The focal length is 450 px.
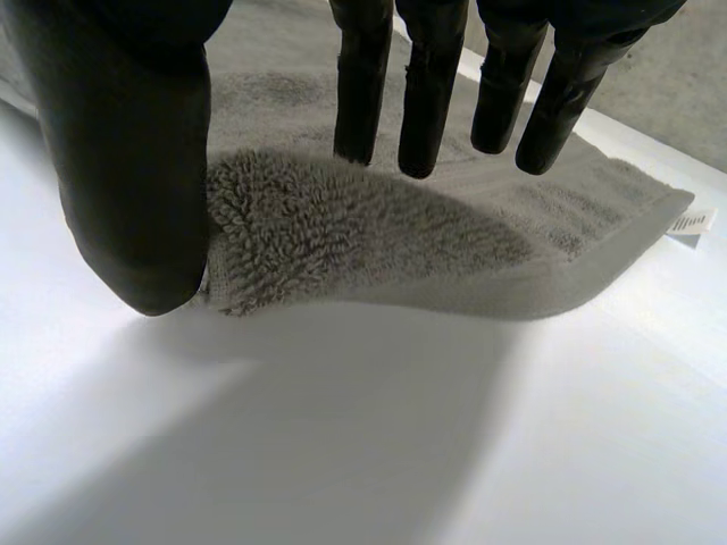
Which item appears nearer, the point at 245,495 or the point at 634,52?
the point at 245,495

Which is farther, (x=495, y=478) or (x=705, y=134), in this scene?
(x=705, y=134)

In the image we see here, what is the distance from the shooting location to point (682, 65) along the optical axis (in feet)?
1.860

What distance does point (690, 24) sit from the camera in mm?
550

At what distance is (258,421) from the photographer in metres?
0.201

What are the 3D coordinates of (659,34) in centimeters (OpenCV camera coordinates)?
(38.6, -30.2, 57.0)

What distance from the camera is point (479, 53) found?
70.7 centimetres

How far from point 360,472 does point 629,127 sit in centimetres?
63.1

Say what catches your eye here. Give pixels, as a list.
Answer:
- towel (342, 239)

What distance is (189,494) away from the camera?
0.175 m

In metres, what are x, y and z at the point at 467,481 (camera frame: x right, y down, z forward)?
(0.050, 0.099, 0.206)

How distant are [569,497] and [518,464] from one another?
0.031 m

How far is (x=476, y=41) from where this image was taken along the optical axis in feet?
2.309

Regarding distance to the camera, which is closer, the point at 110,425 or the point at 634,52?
the point at 110,425

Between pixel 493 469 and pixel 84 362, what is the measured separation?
0.641 feet

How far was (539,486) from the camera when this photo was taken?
216 millimetres

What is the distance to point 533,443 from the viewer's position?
8.97 inches

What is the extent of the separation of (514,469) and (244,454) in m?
0.128
